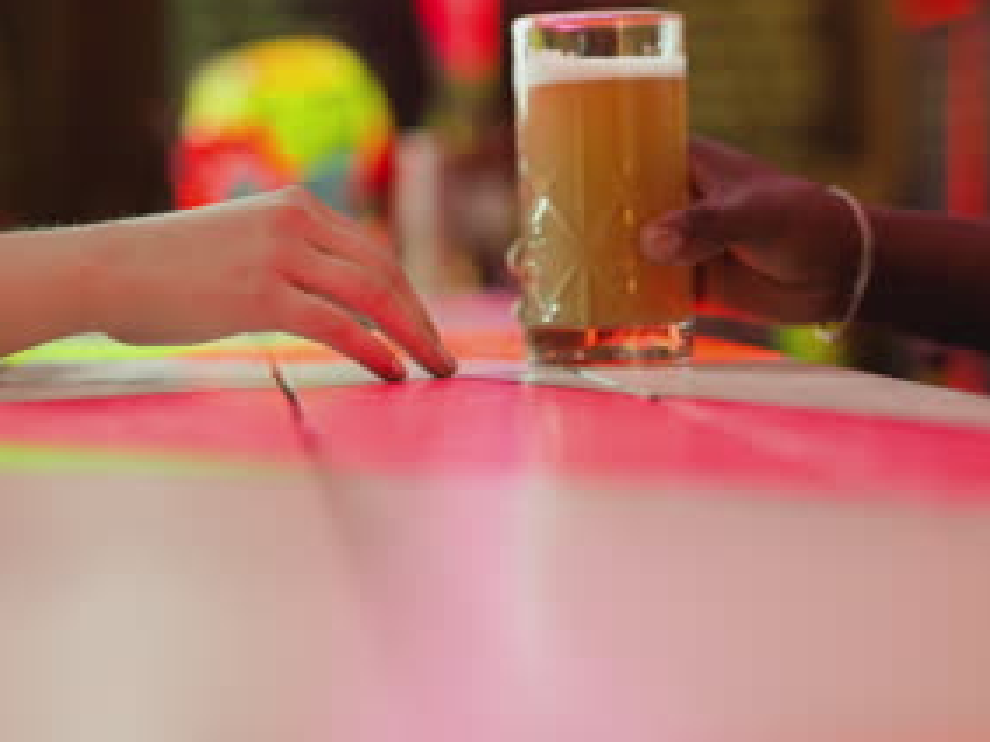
**Is the glass of beer at (599,183) more than 200 centimetres from where the picture was taken? True or false?**
False.

**How far into the scene is the surface at (411,344), counting from the camera? Write numbers in words.**
Ninety-three centimetres.

**So how far away from us is the beer glass rim in this picture? Write numbers in words.**
One hundred two centimetres.

**i need the depth for the surface at (603,313)
Write numbers in words.**
One hundred one centimetres.

**please estimate depth for the surface at (750,229)
Write numbers in words.**
One hundred two centimetres.

**What is the distance between the camera and the surface at (624,68)? Write numbers in words.**
One hundred three centimetres.

